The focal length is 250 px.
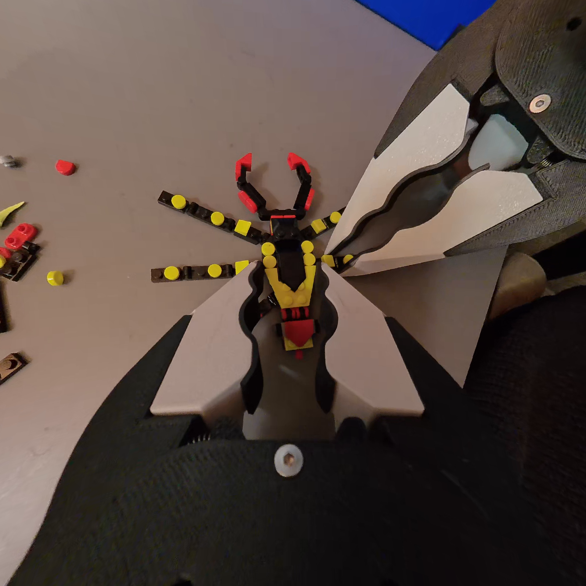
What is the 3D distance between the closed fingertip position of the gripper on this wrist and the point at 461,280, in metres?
0.141

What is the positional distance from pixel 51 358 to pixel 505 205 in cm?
23.2

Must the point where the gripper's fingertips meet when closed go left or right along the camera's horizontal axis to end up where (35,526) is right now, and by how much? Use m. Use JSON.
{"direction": "left", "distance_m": 0.120}

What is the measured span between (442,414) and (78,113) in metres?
0.246

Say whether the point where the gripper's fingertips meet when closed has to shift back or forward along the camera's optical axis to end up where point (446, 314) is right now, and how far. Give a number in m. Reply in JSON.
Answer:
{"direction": "forward", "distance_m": 0.033}

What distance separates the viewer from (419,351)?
3.17 inches

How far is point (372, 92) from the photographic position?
8.44 inches

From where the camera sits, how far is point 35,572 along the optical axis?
40mm

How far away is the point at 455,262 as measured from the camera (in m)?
0.197

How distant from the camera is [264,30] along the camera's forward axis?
0.202 metres

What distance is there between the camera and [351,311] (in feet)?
0.322

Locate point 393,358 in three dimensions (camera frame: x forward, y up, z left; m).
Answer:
(0.078, -0.021, -0.032)

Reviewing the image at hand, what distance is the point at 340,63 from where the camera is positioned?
0.700ft

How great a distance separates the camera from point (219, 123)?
6.96 inches

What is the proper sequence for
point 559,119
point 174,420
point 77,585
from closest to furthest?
point 77,585 < point 174,420 < point 559,119

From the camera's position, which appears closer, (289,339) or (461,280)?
(289,339)

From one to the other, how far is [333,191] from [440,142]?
0.082 meters

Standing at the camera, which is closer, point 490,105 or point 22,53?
point 490,105

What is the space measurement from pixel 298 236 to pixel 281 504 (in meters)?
0.128

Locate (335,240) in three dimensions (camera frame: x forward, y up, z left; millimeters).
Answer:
(155, 33, -27)

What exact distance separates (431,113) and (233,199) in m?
0.119

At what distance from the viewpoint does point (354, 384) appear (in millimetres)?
70

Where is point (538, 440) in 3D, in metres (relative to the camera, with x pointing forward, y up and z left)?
(0.147, -0.088, -0.147)

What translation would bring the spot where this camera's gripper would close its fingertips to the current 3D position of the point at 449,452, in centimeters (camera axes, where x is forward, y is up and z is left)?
(-9.7, -5.0, -3.5)

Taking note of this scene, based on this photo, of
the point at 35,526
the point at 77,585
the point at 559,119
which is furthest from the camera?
the point at 35,526

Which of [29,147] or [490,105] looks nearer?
[490,105]

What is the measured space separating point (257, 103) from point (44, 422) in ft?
0.785
